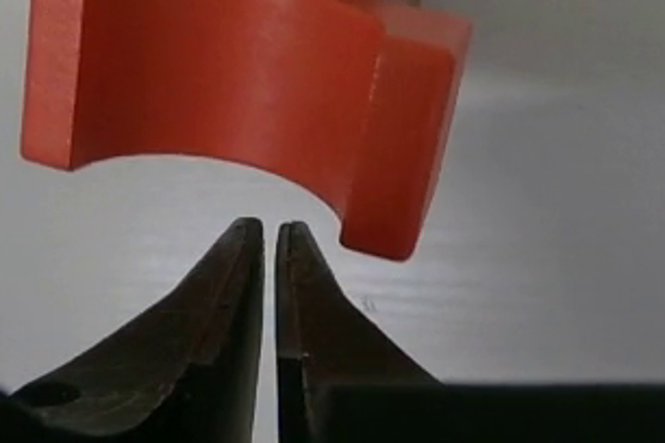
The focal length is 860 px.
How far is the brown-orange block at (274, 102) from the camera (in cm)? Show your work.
Real size ≈ 5.8 cm
Endpoints: (30, 45), (444, 142)
Size in pixels = sqrt((444 - 30)^2 + (142 - 45)^2) = 425 px
Distance = focal length * real size / size in pixels = 860 * 5.8 / 425 = 11.7 cm
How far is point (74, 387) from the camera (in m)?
0.077
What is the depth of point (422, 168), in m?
0.109
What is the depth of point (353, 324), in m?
0.097
